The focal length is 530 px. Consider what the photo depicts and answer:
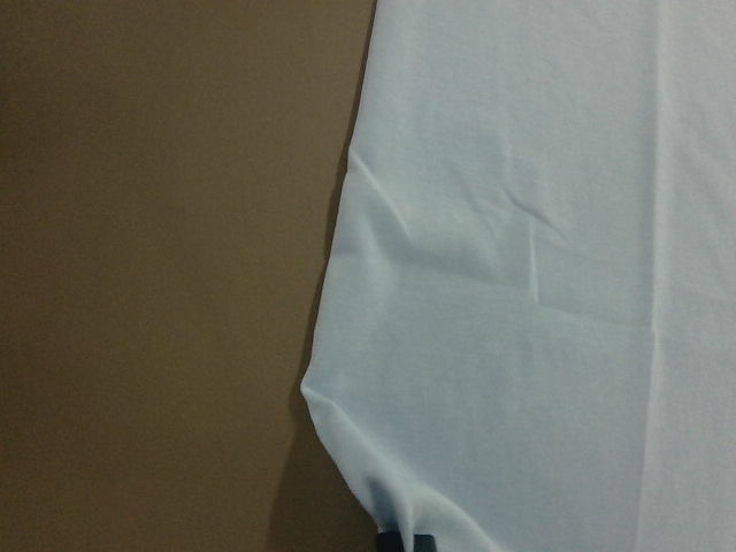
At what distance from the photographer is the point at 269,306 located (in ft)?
0.585

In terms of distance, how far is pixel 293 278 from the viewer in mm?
183

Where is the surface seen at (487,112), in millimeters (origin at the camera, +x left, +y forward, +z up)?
(-49, 221, 69)

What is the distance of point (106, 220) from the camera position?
0.549ft

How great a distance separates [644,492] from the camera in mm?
209

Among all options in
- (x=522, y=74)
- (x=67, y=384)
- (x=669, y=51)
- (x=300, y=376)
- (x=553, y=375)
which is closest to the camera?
(x=67, y=384)

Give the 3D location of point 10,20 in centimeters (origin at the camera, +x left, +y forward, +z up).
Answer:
(11.4, 17.0, 8.3)

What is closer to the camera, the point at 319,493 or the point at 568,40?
the point at 319,493

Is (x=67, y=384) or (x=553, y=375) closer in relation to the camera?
(x=67, y=384)

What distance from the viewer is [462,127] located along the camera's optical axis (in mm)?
216

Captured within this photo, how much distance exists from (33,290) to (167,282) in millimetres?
37

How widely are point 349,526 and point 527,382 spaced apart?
0.274ft

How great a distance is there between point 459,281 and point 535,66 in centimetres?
10.6

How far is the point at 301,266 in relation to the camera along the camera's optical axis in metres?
0.184

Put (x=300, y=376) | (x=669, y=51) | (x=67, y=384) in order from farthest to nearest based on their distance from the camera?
(x=669, y=51), (x=300, y=376), (x=67, y=384)

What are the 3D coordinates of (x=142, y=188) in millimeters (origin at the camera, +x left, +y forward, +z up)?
(73, 173, 29)

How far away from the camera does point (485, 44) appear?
227 millimetres

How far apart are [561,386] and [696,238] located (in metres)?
0.102

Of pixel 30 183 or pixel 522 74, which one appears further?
pixel 522 74

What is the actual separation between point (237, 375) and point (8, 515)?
0.071 meters

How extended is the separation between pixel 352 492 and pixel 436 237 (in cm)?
9.5

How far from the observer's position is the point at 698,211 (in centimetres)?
24.7

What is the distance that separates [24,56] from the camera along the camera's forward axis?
0.554 ft
